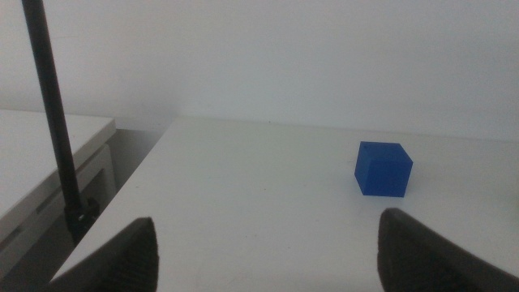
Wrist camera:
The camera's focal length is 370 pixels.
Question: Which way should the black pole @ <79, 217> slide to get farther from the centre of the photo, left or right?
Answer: left

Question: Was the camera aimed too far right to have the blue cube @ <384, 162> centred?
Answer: no

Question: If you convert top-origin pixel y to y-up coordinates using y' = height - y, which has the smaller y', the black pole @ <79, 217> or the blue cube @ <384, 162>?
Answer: the black pole

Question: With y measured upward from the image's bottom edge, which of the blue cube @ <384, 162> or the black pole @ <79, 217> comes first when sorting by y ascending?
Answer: the black pole

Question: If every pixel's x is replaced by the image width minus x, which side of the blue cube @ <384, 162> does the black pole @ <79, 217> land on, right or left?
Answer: right

